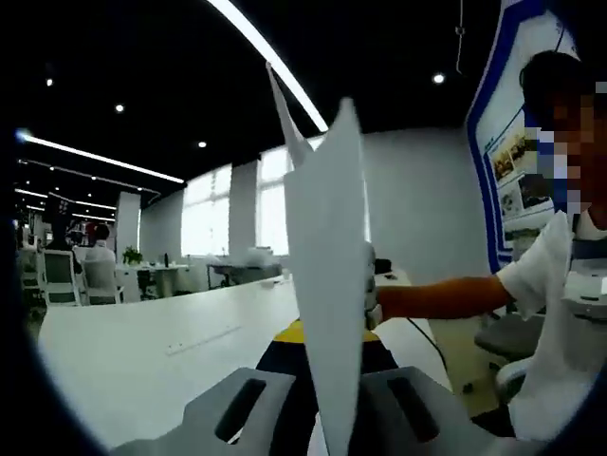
> At what distance from the camera does the spot at <464, 240> appear?
197 cm
> At what distance from the camera does the spot at <179, 196> appear?
406 cm
> At what distance from the camera does the spot at <395, 207> appear?
236 cm
> At what distance from the camera does the spot at <299, 84> appear?
156 cm
